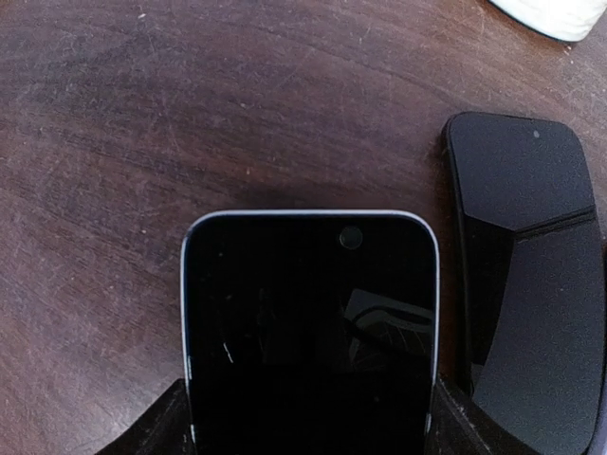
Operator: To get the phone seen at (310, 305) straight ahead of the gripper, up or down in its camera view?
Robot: up
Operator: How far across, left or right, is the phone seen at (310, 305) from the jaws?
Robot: left by 0.1 cm
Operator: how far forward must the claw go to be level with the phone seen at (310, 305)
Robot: 1.0 cm
